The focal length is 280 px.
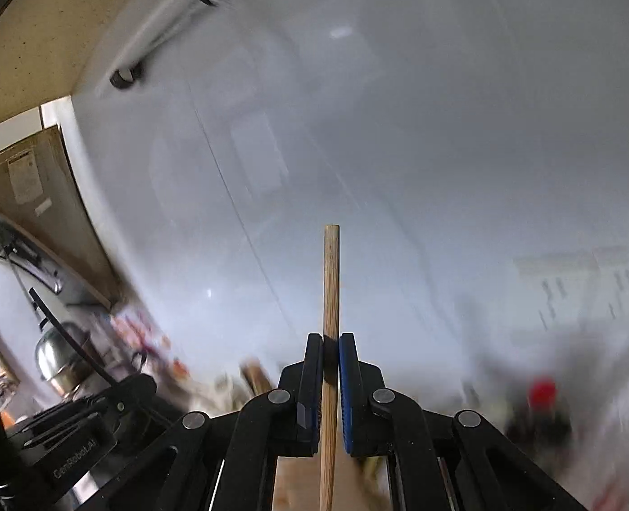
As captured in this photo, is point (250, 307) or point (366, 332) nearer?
point (366, 332)

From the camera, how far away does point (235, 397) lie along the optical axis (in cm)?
41.5

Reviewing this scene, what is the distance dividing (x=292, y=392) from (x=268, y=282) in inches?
9.83

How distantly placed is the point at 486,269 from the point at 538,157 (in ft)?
0.358

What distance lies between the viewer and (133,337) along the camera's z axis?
27.58 inches

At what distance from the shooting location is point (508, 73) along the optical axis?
0.131 metres

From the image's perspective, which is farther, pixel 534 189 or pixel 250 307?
pixel 250 307

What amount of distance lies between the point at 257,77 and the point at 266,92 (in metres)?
0.018

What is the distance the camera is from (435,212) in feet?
0.688

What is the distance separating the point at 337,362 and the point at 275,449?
0.174ft

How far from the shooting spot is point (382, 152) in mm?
203

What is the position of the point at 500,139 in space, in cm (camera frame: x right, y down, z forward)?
(13.4, -8.8, 15.9)

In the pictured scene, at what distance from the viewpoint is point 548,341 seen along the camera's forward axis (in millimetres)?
212

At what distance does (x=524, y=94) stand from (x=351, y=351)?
8.23 inches

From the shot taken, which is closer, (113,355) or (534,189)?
(534,189)

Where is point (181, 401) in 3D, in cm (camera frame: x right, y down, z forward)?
(-38.4, 40.5, 64.7)

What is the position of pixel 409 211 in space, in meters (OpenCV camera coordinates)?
(0.077, -0.037, 0.218)

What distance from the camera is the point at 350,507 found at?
0.231 meters

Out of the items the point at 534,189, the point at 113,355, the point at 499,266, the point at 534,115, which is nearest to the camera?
the point at 534,115

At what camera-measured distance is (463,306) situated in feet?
0.786

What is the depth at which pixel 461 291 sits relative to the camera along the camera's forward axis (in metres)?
0.233

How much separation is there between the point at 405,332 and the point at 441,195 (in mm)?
156

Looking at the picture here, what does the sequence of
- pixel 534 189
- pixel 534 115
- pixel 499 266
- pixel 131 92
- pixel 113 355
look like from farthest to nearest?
pixel 113 355
pixel 131 92
pixel 499 266
pixel 534 189
pixel 534 115
